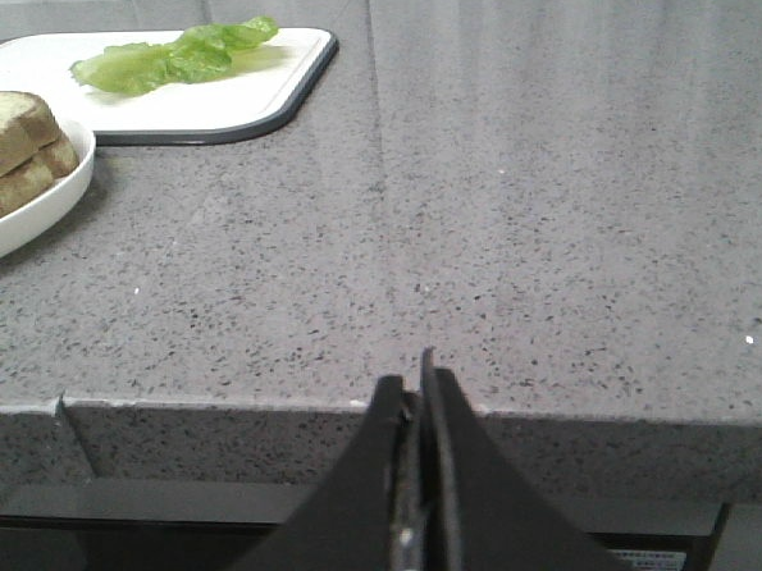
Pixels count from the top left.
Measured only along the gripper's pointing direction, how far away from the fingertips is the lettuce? 38.0 cm
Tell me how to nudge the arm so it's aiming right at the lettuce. 15.4 cm left, 4.1 cm up
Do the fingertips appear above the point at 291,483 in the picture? yes
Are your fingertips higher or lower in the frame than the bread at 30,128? lower
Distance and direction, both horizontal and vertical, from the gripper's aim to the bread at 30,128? 19.1 cm left, 1.6 cm up
